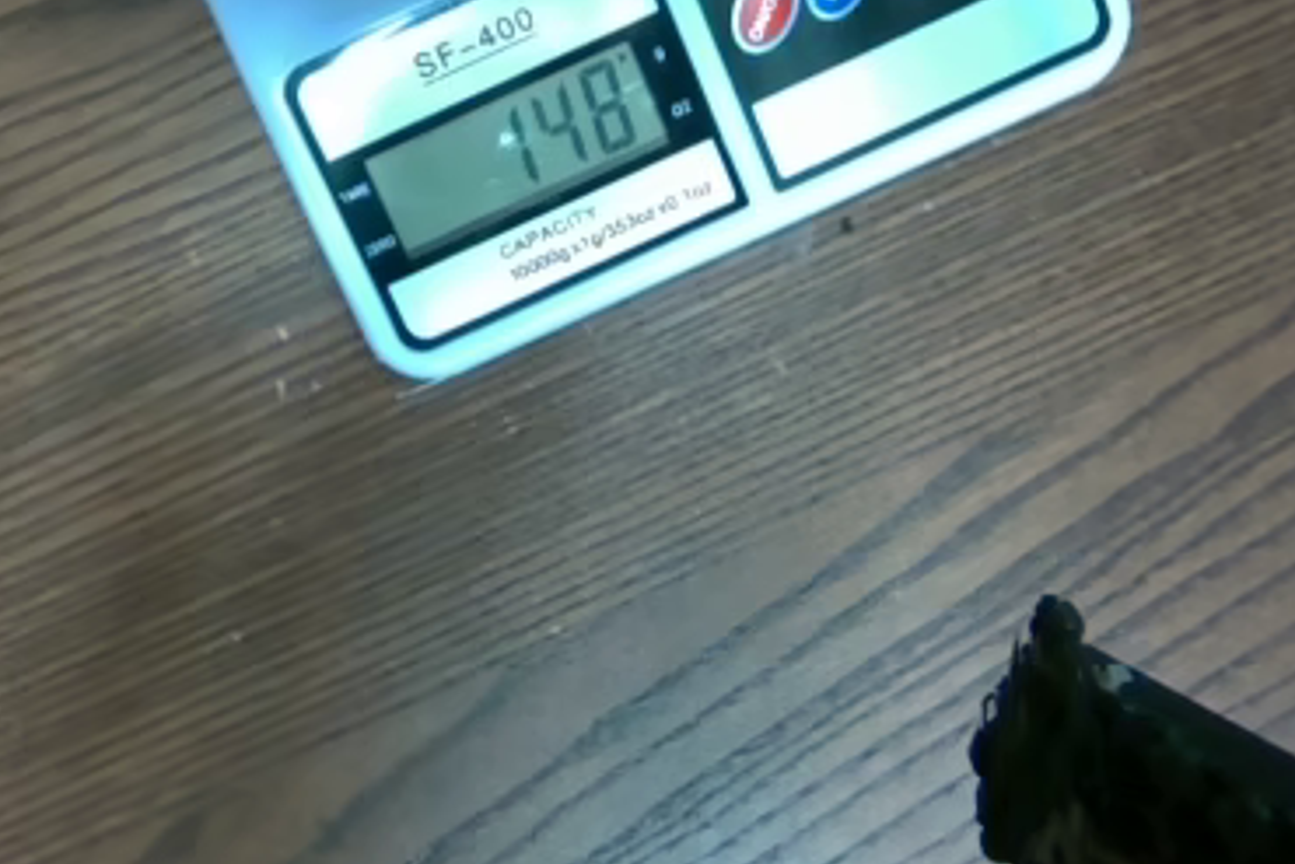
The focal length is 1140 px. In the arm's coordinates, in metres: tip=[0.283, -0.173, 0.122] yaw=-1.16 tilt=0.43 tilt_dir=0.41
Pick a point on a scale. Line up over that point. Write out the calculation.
Scale: pixel (897, 47)
Going straight down, the gripper lands at: (476, 443)
Gap right in the image ≈ 0.077 m
Gap up in the image ≈ 0.076 m
Image right, in the arm's axes = (cos(yaw), sin(yaw)) = (cos(-1.16), sin(-1.16)) = (0.399, -0.917)
Image up, in the arm's axes = (-sin(yaw), cos(yaw)) = (0.917, 0.399)
Move = gap right · image right + gap up · image up = 0.077 · (0.399, -0.917) + 0.076 · (0.917, 0.399) = (0.100, -0.040) m
Goal = tip + move = (0.283, -0.173) + (0.100, -0.040) = (0.383, -0.213) m
Distance to move = √(0.100² + (-0.040)²) = 0.108 m
Lined up before the move (within 0.02 m)? 0.108 ≥ 0.02, so no
